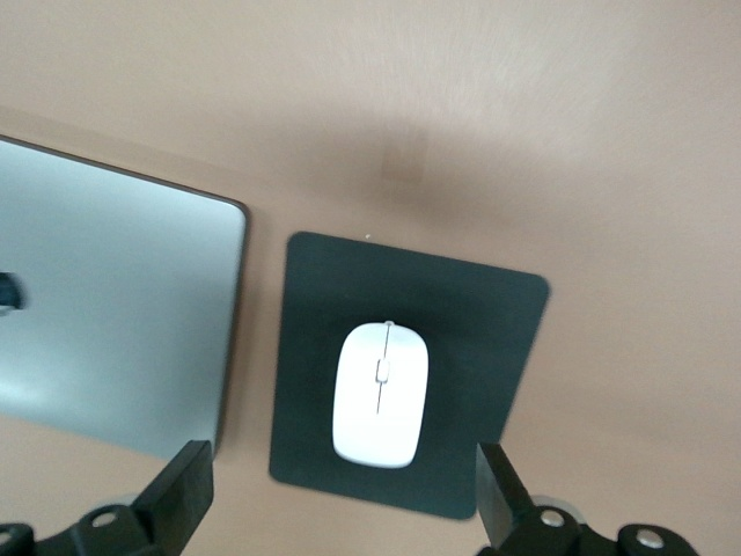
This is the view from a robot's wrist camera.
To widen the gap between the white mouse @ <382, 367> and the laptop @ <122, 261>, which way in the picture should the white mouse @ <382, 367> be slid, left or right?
right
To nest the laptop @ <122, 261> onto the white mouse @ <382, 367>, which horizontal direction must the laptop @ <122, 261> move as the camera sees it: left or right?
right
